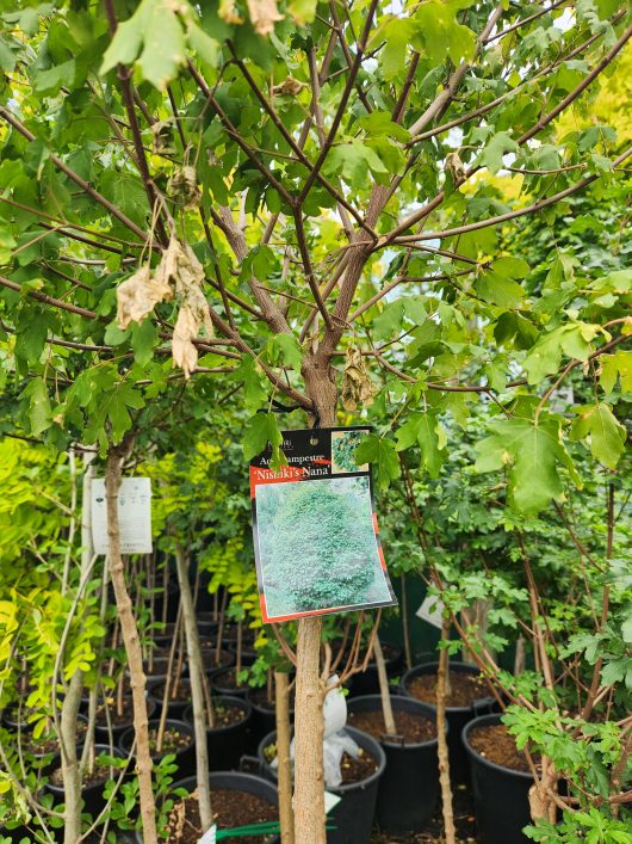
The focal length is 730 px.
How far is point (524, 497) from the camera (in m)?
0.641
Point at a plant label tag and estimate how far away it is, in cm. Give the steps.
Location: (317, 528)
Endpoints: (310, 430), (322, 611)
Size in pixels = sqrt((322 - 310)^2 + (611 - 430)^2) = 181 px
Actual size ≈ 20.7 cm
Depth = focal length * actual size / size in pixels = 730 * 20.7 / 181 = 83.5 cm
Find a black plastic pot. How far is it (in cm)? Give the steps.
Location: (404, 771)
Endpoints: (395, 696), (413, 831)
Size in pixels = sqrt((413 - 395)^2 + (831 - 696)^2) = 136 px
Actual size ≈ 28.3 cm
Depth = focal length * actual size / size in pixels = 730 * 28.3 / 136 = 151.9 cm
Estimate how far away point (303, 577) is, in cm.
81.8
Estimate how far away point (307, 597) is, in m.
0.815
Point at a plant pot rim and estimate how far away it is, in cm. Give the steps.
Location: (355, 738)
Endpoints: (256, 750), (385, 764)
Size in pixels = sqrt((385 - 256)^2 + (764 - 750)^2) = 130 px
Actual size ≈ 26.5 cm
Depth = focal length * actual size / size in pixels = 730 * 26.5 / 130 = 148.8 cm
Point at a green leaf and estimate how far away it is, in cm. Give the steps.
Location: (526, 461)
Endpoints: (499, 422), (553, 498)
Size in pixels = sqrt((553 - 499)^2 + (498 - 422)^2) = 93 px
Actual size ≈ 8.5 cm
Depth = focal length * actual size / size in pixels = 730 * 8.5 / 93 = 66.7 cm
